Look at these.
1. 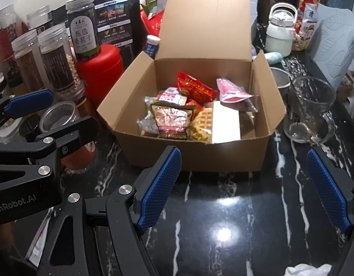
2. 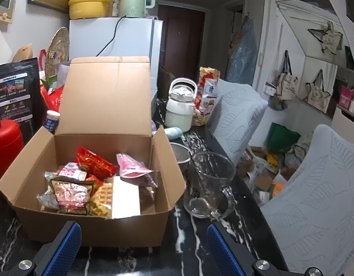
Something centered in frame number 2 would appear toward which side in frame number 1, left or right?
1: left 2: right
2
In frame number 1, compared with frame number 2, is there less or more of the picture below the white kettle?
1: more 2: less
1
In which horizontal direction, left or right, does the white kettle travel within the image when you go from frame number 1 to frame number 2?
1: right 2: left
2
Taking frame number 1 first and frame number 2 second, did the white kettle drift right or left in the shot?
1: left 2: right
1
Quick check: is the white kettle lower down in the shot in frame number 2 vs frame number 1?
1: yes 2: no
1
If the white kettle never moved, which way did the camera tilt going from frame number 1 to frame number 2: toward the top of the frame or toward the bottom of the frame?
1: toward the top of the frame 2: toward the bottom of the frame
1
